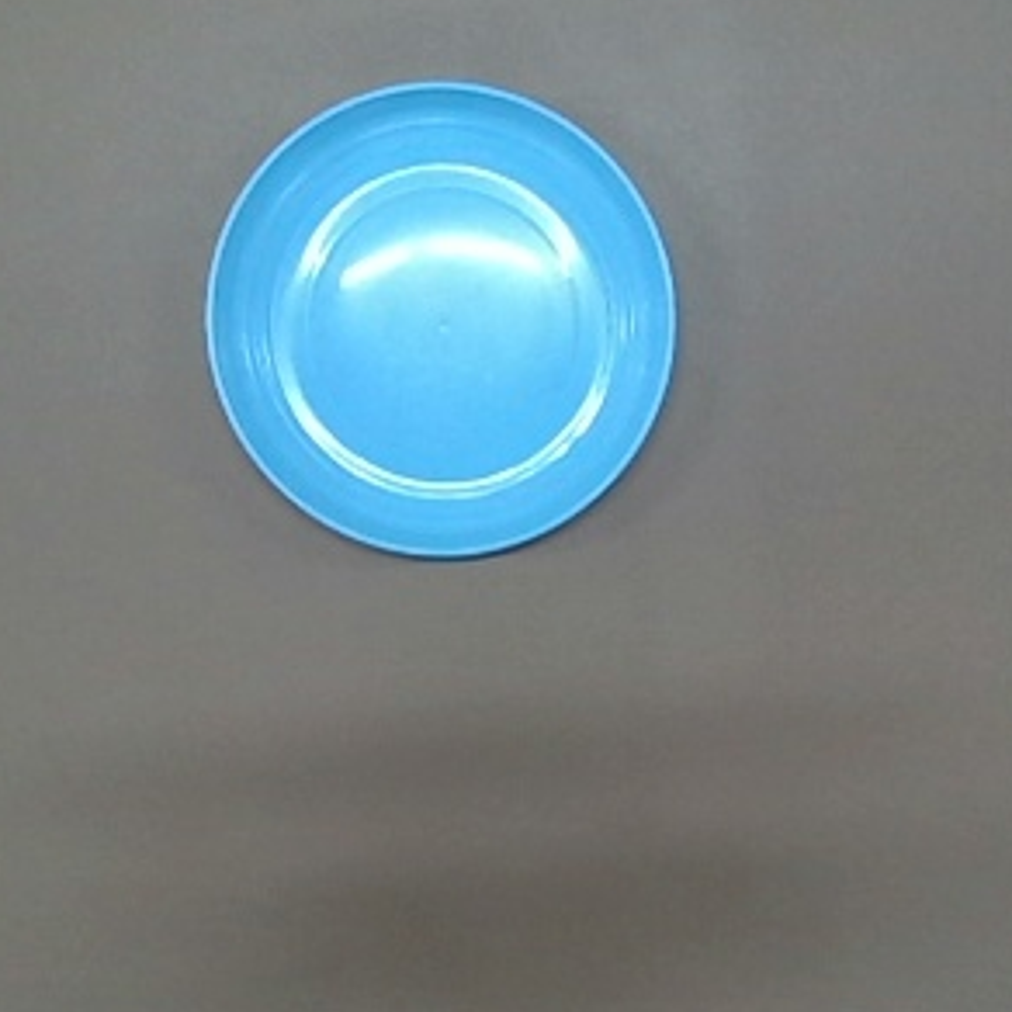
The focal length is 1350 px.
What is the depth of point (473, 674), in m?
0.610
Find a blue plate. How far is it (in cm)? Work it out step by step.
Location: (441, 310)
Opposite edges: (441, 84), (441, 556)
Size in the image = 556 - 84 = 472 px
True size ≈ 19.8 cm
Distance = focal length * true size / size in the image = 1350 * 19.8 / 472 = 56.6 cm
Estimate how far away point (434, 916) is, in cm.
62.3
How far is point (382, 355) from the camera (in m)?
0.583
